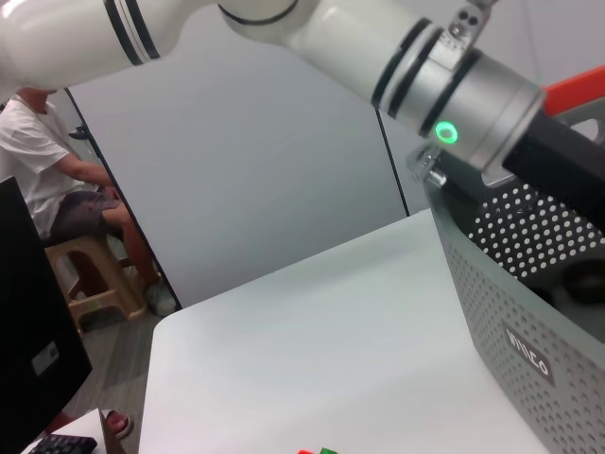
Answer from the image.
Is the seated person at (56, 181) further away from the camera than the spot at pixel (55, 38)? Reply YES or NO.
YES
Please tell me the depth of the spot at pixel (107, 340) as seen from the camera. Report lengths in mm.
about 2416 mm
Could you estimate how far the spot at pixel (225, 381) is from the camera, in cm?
about 61.6 cm
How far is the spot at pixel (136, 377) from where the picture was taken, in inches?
about 82.0 in
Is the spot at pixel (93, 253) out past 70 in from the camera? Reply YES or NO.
YES
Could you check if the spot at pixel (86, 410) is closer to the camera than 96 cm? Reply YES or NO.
NO
